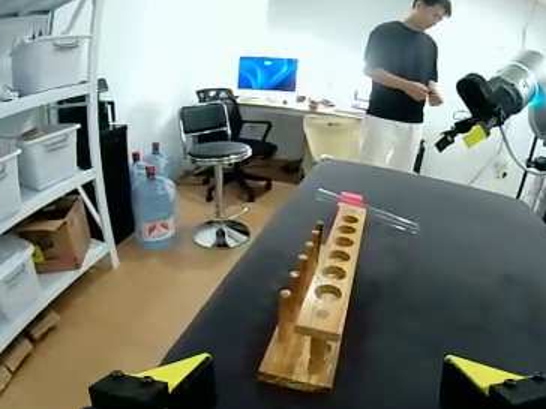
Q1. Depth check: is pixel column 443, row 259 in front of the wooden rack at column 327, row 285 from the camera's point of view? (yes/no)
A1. no

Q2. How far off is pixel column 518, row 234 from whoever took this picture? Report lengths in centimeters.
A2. 57.3 cm

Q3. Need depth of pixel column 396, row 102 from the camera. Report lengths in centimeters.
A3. 158.8 cm

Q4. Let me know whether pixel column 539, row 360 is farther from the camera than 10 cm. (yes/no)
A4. yes

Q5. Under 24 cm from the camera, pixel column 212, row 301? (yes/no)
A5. no

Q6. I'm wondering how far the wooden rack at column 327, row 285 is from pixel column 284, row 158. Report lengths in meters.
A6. 2.914 m

